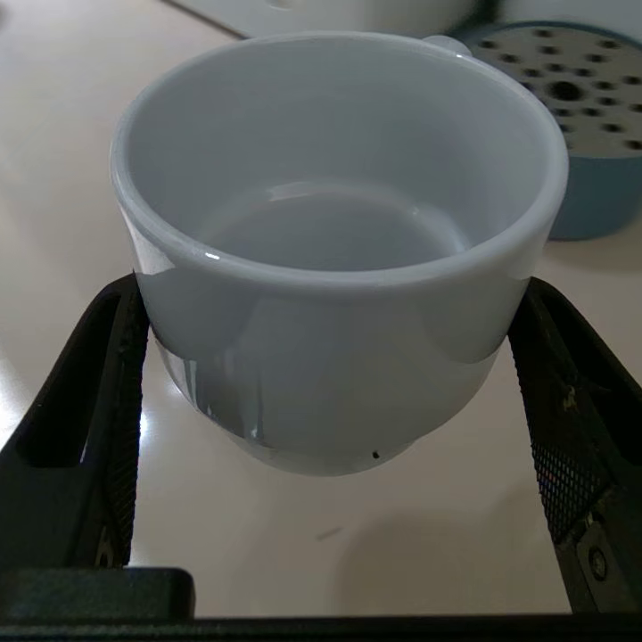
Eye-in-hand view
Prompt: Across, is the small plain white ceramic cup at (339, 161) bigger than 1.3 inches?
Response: Yes.

